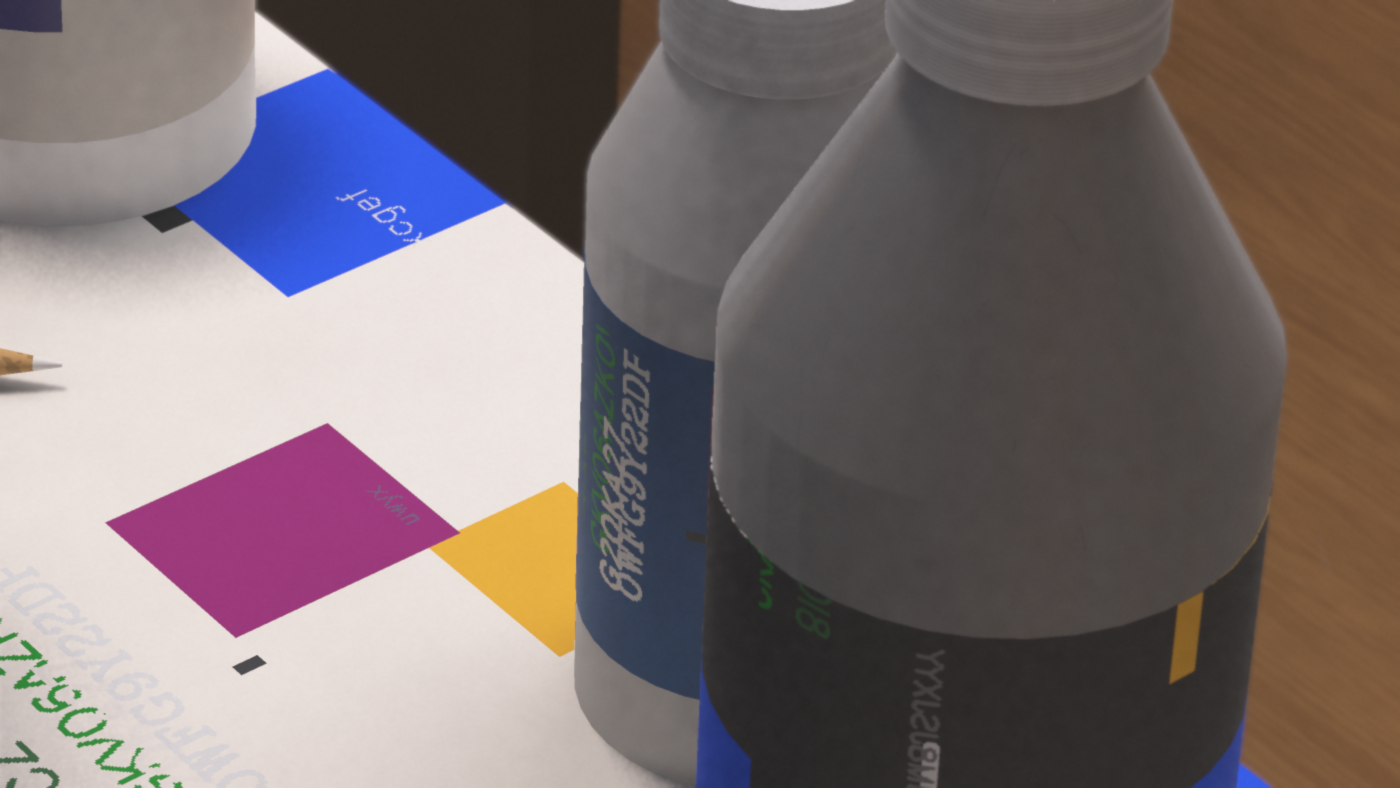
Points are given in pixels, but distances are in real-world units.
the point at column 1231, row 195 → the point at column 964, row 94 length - 69 inches
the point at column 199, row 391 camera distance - 32 inches
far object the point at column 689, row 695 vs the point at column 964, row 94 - the point at column 689, row 695
